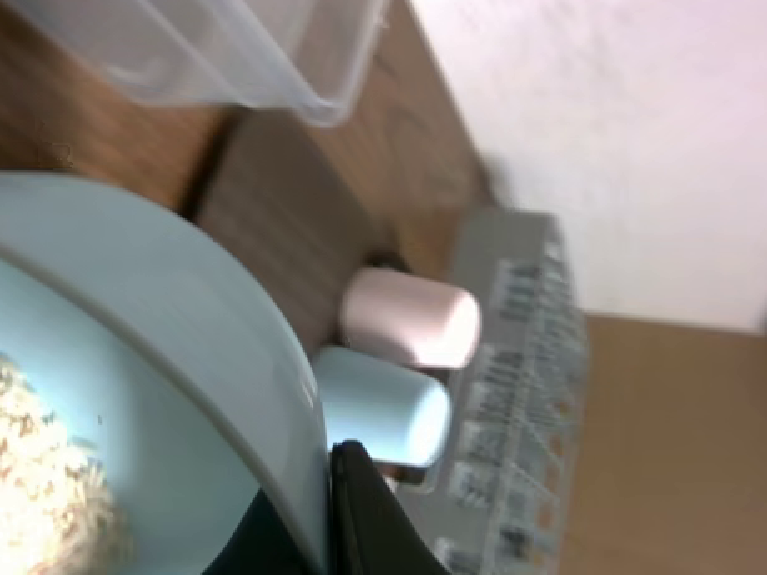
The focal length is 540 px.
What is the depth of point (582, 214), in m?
0.732
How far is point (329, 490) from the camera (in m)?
0.079
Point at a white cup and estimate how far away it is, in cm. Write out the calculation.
Position in the image: (411, 317)
Edge pixels: (341, 303), (478, 336)
Span in the image = sqrt((478 - 341)**2 + (336 - 303)**2) = 141 px
Real span ~ 10.5 cm
Depth = focal length * real span / span in the image = 540 * 10.5 / 141 = 40.2 cm
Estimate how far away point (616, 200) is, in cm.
68.0
